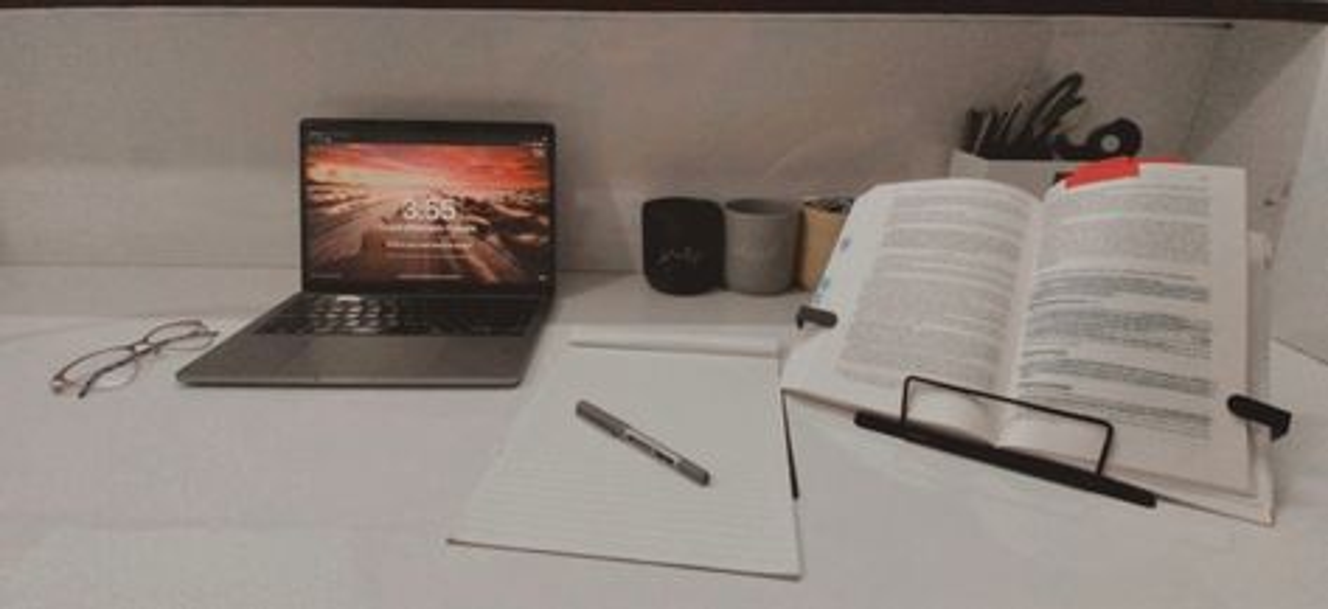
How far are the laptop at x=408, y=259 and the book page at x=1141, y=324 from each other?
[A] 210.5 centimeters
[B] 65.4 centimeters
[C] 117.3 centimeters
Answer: B
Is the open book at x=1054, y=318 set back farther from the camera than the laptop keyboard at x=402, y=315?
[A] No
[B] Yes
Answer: A
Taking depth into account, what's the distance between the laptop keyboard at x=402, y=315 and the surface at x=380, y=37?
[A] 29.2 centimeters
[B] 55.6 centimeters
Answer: A
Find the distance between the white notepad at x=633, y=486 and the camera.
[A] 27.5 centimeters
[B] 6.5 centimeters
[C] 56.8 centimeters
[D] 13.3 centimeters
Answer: C
